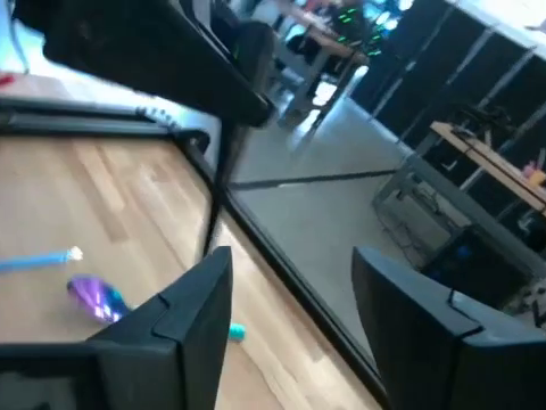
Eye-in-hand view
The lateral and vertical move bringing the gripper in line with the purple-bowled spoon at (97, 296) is 0.175 meters to the left and 0.158 meters down.
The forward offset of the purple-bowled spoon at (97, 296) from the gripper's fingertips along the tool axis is 0.209 meters.
